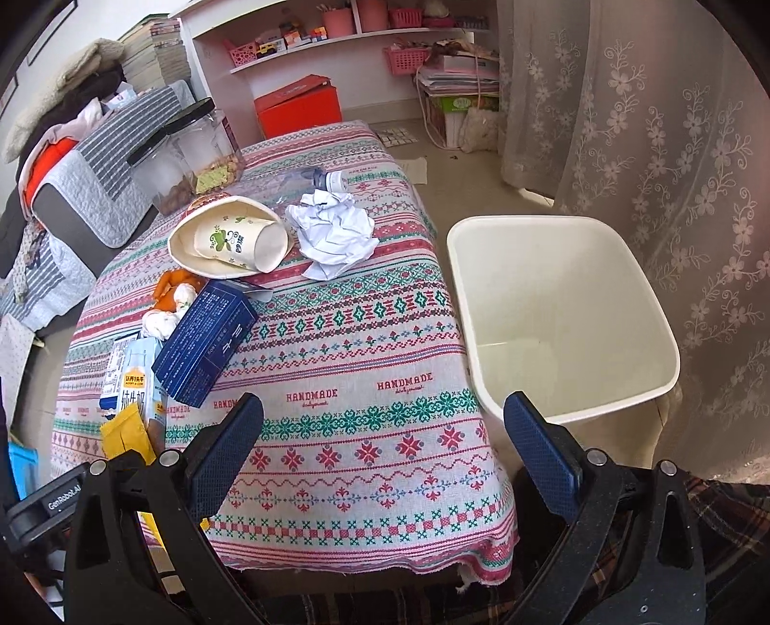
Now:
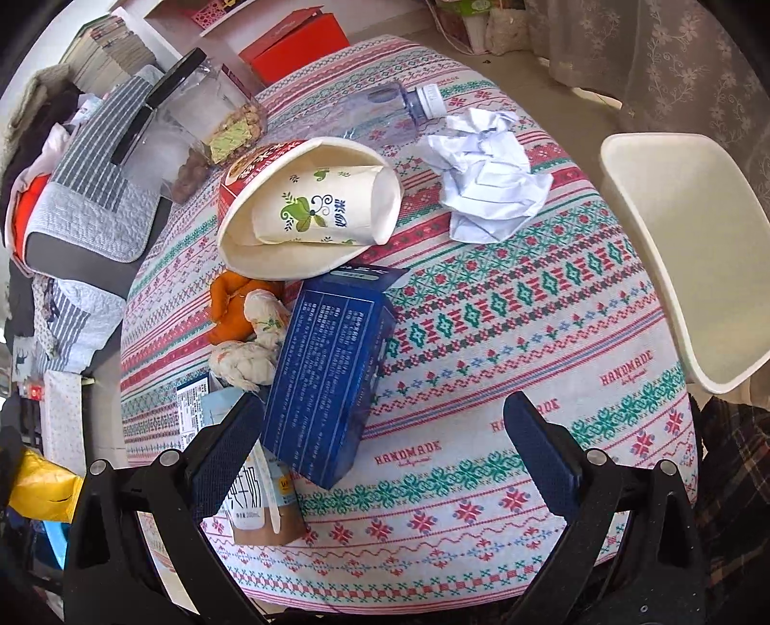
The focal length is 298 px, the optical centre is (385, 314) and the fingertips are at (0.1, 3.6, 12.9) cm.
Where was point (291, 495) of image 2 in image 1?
[162, 417]
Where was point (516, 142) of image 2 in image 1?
[367, 217]
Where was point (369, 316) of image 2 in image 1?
[229, 305]
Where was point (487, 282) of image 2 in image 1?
[318, 308]
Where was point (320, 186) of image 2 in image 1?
[235, 226]
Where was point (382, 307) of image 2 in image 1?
[243, 306]
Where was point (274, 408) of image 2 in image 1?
[165, 356]
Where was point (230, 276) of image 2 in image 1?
[177, 273]
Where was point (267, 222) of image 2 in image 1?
[202, 240]
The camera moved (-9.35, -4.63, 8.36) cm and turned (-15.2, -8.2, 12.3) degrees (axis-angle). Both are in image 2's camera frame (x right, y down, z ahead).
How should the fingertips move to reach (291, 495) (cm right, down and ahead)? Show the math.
Match in image 1: (162, 417)
Lens distortion: too large to triangulate
Depth by eye: about 16.5 cm
Right of the camera: about -6.3 cm
Down from the camera: about 12.2 cm
From the fingertips = (right, down, depth) - fingertips = (-6.3, 12.2, 16.5) - (0.1, 3.6, 12.9) = (-6.4, 8.6, 3.6) cm
Between the fingers? no
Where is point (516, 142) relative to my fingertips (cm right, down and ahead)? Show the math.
Match in image 1: (367, 217)
Lens distortion: too large to triangulate
Depth by eye: about 15.4 cm
Right of the camera: about 8.4 cm
Down from the camera: about -11.0 cm
From the fingertips = (right, down, depth) - fingertips = (8.4, -11.0, 15.4) - (0.1, 3.6, 12.9) = (8.3, -14.6, 2.5) cm
Between the fingers? no
